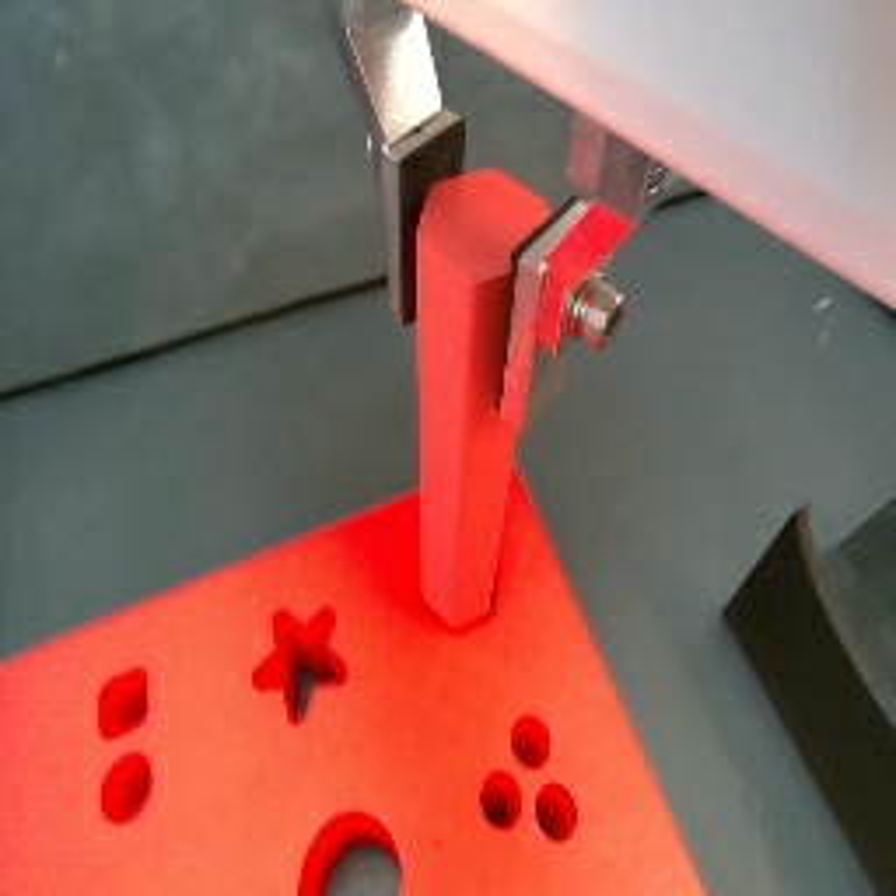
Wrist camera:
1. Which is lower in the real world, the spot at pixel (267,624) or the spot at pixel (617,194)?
spot at pixel (267,624)
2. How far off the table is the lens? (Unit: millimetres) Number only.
258
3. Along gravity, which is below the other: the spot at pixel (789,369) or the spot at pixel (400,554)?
spot at pixel (789,369)
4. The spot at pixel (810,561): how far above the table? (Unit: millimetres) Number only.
64
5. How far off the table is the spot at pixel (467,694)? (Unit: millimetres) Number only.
49
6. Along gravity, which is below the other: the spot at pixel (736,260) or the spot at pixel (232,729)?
spot at pixel (736,260)
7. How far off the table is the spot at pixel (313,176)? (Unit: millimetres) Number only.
53
